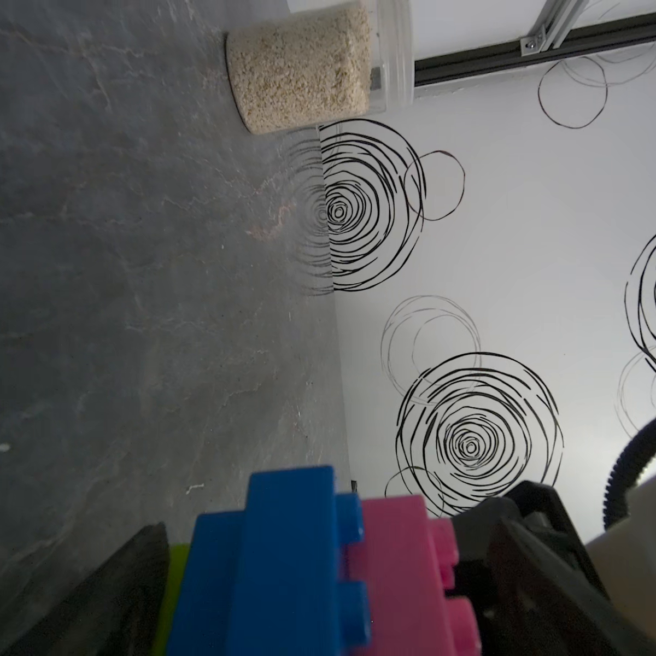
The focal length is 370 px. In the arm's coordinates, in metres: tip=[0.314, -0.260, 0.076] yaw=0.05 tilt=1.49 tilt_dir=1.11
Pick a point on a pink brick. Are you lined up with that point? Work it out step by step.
Pink brick: at (405, 556)
Where the gripper would land if it went straight down: (328, 539)
Error right in the picture ≈ -0.012 m (measured parallel to the ground, though from here the point appears right of the landing spot)
Error up in the picture ≈ -0.004 m
Picture right, in the arm's axes = (cos(yaw), sin(yaw)) = (cos(0.05), sin(0.05)) = (0.999, 0.050)
Picture up, in the arm's axes = (-sin(yaw), cos(yaw)) = (-0.050, 0.999)
Move = error right * picture right + error up * picture up = -0.012 * (0.999, 0.050) + (-0.004) * (-0.050, 0.999) = (-0.012, -0.005) m
Goal = tip + move = (0.314, -0.260) + (-0.012, -0.005) = (0.302, -0.265) m
Distance to move = sqrt((-0.012)^2 + (-0.005)^2) = 0.013 m
Lined up (within 0.02 m)? 0.013 < 0.02, so yes
